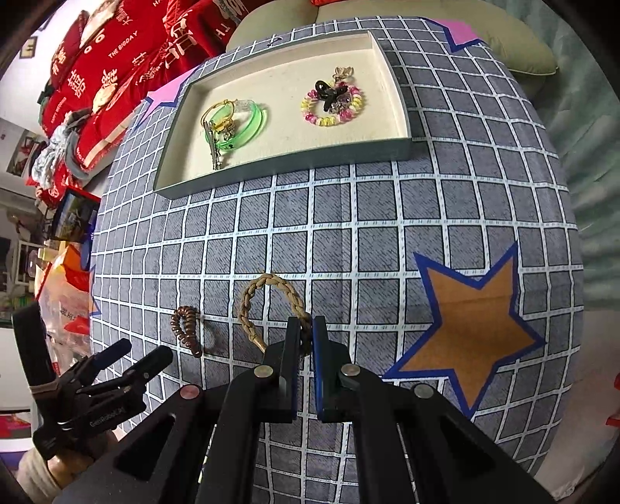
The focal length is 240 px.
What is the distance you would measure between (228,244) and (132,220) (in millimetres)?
215

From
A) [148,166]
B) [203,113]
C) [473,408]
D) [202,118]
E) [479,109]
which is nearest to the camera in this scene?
[473,408]

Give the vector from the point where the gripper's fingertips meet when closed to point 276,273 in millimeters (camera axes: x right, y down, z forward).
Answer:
(-25, -29, 81)

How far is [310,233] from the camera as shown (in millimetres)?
205

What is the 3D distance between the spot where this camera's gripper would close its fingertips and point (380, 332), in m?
0.078

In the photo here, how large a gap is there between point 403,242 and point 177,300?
241 millimetres

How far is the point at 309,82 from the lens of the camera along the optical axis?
9.06 inches

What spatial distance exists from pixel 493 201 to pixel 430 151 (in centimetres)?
7.5

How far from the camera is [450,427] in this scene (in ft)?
0.149

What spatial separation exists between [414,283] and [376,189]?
8.6cm

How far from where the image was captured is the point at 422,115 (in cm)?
18.6

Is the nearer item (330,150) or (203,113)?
(330,150)

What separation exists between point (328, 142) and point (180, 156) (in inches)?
8.07

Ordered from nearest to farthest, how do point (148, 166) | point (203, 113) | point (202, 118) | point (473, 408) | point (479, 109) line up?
point (473, 408)
point (479, 109)
point (202, 118)
point (203, 113)
point (148, 166)

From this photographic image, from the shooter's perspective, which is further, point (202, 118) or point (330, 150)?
point (202, 118)

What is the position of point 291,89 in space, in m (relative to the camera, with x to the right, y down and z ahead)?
(-0.016, -0.216, 0.236)

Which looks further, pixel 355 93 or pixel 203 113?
pixel 203 113

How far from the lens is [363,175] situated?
198 millimetres

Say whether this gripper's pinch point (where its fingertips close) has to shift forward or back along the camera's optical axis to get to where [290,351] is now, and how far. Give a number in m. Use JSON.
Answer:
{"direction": "back", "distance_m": 0.039}

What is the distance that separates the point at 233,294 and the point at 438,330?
185mm

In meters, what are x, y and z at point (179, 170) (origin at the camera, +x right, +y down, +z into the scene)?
(-0.166, -0.127, 0.270)

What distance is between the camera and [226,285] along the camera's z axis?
0.739 feet

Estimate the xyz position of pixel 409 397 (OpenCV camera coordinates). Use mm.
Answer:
(33, 41, 60)

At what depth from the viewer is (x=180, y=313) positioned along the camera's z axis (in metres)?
0.231

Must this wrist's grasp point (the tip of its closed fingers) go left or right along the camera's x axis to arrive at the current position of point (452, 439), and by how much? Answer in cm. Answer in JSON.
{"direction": "right", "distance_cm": 4.0}

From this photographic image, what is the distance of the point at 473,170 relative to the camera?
16.7cm

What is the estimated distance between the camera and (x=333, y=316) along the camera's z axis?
0.623 ft
